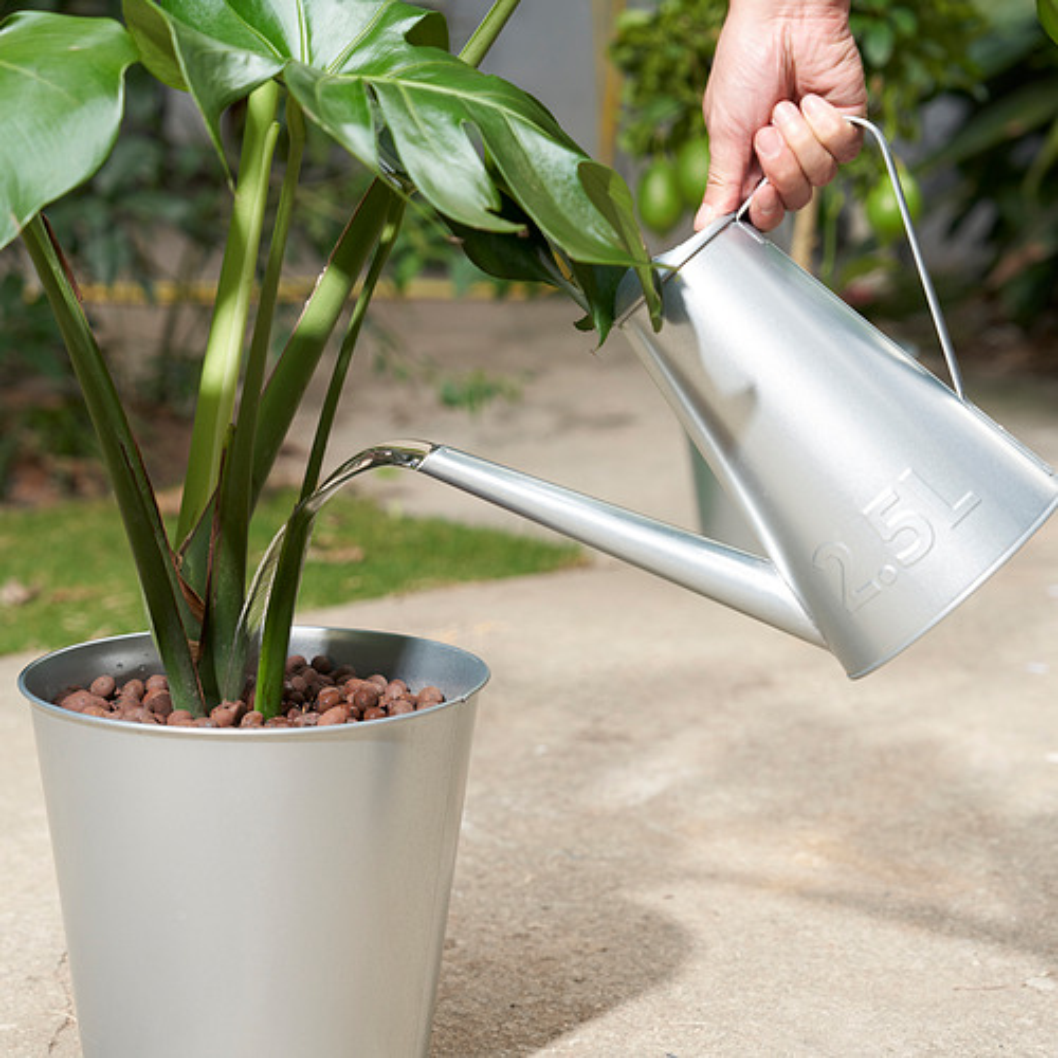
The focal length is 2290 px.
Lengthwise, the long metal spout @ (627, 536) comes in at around 27 centimeters.
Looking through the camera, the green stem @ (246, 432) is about 130 centimeters away.
